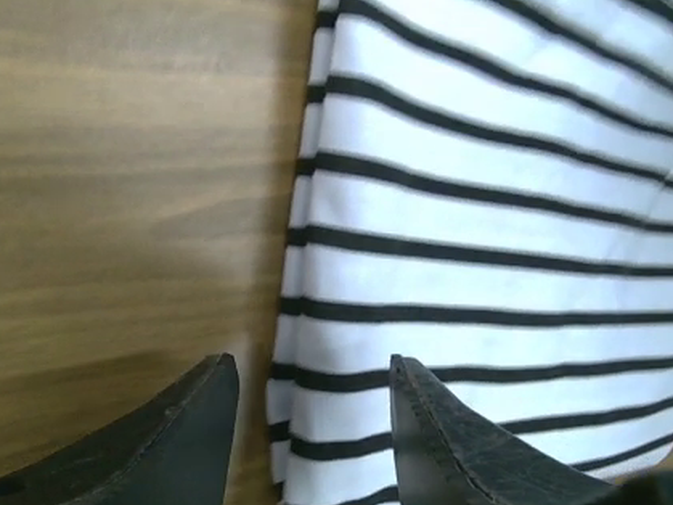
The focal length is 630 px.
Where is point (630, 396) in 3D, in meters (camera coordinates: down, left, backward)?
(0.058, -0.119, -0.250)

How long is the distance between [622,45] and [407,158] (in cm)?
10.1

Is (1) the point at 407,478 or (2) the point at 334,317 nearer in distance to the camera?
(1) the point at 407,478

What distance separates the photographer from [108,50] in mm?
141

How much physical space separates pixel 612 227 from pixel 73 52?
189 millimetres

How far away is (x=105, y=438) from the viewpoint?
3.65 inches

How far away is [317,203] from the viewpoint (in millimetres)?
165

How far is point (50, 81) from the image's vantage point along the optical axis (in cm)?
13.6

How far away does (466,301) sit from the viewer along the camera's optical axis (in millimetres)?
196

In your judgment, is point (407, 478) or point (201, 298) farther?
point (201, 298)

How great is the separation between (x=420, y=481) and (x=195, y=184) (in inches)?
3.58

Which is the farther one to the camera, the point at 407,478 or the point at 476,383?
the point at 476,383

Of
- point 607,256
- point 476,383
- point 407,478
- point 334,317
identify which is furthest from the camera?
point 607,256

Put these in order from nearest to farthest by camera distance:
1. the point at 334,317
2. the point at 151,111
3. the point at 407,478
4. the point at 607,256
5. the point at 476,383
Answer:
the point at 407,478 < the point at 151,111 < the point at 334,317 < the point at 476,383 < the point at 607,256

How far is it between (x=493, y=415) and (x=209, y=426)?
0.387ft

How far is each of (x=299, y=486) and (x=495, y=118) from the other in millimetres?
122

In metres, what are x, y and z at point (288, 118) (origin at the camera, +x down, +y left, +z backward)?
(-0.035, 0.013, -0.168)

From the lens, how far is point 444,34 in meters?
0.178

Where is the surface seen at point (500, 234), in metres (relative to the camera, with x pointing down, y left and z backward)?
(-0.006, -0.052, -0.201)

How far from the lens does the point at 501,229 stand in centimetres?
20.1

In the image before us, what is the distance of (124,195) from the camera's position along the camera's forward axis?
0.147 metres

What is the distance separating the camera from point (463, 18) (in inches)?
7.13

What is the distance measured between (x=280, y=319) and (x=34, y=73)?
0.273 feet
